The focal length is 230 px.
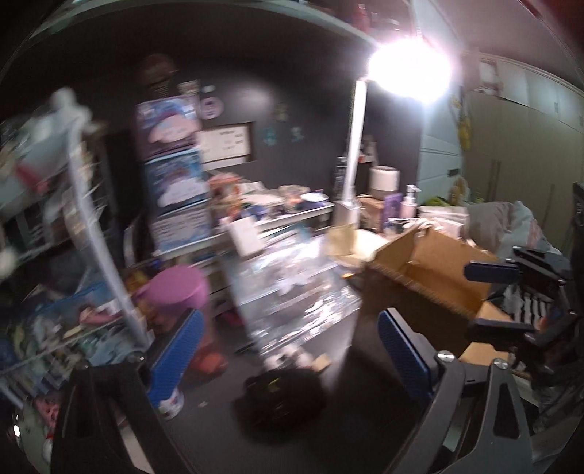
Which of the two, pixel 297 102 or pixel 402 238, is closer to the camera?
pixel 402 238

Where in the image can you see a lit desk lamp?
[409,69]

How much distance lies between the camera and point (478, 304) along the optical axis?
25.2cm

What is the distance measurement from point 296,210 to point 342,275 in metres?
0.16

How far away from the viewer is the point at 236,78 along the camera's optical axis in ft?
1.28

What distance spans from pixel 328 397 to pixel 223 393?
0.489ft

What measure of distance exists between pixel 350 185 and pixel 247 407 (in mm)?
503

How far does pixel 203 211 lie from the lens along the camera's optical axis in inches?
12.99

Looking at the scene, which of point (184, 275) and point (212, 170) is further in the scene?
point (212, 170)

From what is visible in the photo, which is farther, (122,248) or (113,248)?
(113,248)

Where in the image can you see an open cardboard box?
(431, 288)

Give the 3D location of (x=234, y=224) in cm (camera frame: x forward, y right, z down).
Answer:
(33.3, -8.6, -3.3)

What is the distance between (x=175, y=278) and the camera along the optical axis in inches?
9.05

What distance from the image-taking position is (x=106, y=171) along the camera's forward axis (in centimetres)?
30.0

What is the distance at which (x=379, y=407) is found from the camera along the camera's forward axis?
23.2 centimetres

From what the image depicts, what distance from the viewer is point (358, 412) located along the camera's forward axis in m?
0.23

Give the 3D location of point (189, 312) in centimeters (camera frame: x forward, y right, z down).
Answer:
(10.1, -5.1, 3.3)

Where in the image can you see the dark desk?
(204, 430)

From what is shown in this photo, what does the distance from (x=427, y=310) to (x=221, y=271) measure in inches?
12.39

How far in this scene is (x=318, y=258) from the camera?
1.418 ft
